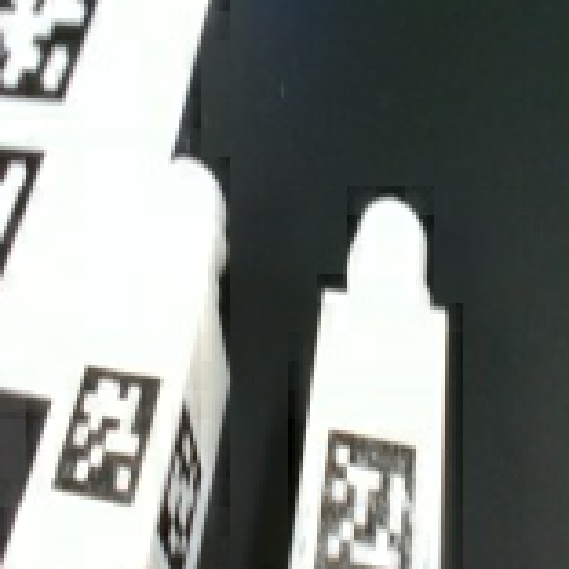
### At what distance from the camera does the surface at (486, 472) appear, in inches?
roughly 5.9in

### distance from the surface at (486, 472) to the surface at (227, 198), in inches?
roughly 3.9in

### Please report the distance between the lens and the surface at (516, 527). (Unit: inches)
roughly 5.7in

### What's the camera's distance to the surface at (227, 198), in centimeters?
roughly 19.9cm

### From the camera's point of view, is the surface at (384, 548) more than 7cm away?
yes

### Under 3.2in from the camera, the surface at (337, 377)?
no

